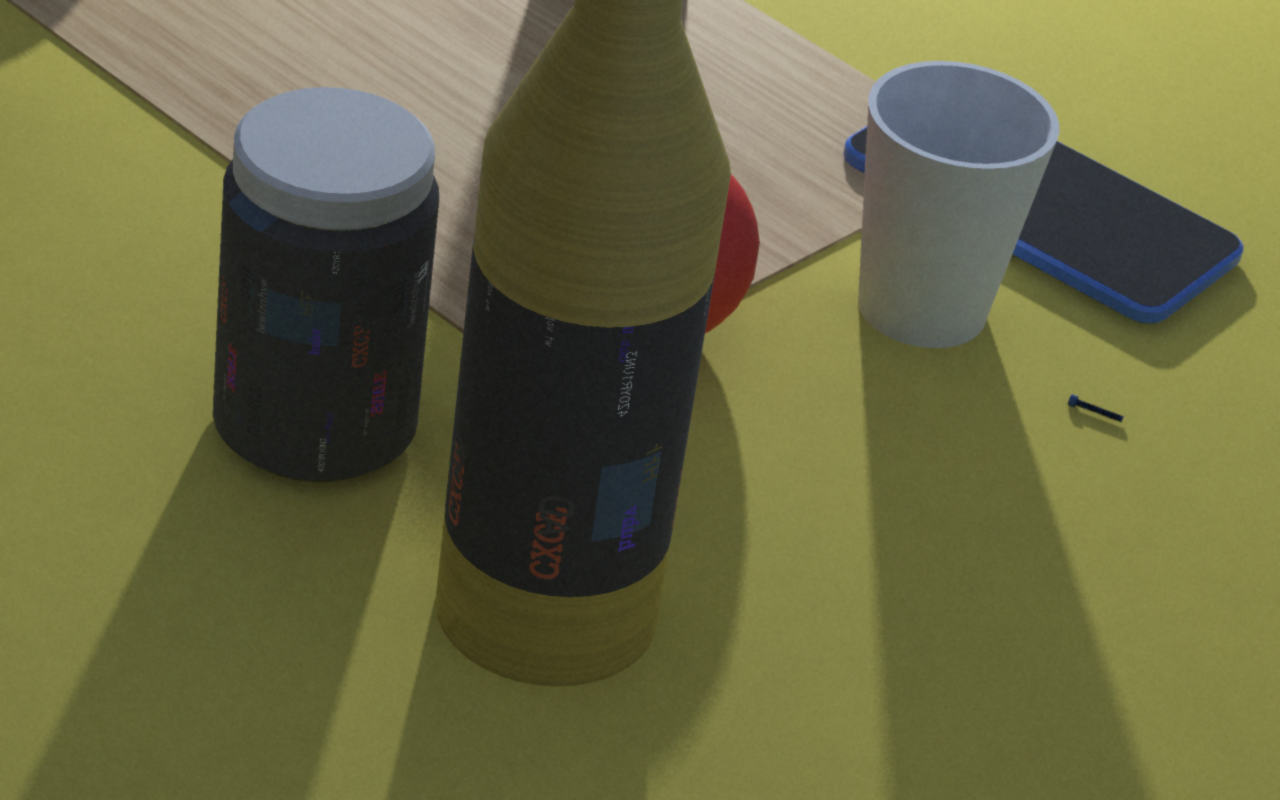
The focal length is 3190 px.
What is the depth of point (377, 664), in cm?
105.5
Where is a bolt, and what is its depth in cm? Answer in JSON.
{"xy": [1093, 408], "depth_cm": 120.8}
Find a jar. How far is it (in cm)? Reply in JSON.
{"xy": [324, 283], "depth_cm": 106.3}
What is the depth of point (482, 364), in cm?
99.5
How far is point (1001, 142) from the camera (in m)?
1.228
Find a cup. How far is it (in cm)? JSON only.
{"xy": [943, 205], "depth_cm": 118.0}
